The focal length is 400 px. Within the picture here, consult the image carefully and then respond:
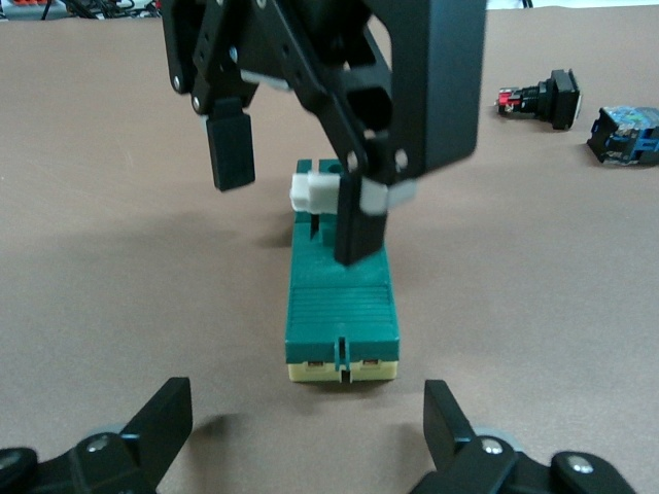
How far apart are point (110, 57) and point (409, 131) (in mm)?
510

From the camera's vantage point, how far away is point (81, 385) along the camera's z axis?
0.536 ft

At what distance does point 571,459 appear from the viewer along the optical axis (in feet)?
0.321

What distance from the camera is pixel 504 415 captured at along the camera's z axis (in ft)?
0.503

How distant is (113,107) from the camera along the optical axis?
37.0 centimetres

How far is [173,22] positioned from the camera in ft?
0.568

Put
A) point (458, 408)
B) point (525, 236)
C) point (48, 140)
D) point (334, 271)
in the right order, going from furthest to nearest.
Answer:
point (48, 140), point (525, 236), point (334, 271), point (458, 408)

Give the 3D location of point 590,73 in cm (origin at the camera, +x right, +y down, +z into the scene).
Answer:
(28.0, -19.4, 43.0)

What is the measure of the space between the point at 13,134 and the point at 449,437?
399mm

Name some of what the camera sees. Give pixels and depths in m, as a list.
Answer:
- switch (340, 298): 0.158 m

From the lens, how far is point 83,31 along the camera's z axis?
0.562 m

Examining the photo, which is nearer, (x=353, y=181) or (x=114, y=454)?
(x=114, y=454)

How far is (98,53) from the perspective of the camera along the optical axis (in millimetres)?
490

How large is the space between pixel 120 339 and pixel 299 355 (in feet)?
0.294

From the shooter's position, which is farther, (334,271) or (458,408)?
(334,271)

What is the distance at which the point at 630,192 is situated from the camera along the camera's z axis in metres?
0.263

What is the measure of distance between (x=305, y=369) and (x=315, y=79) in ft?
0.346

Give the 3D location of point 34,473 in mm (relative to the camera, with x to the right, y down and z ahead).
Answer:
(-75, 56, 99)
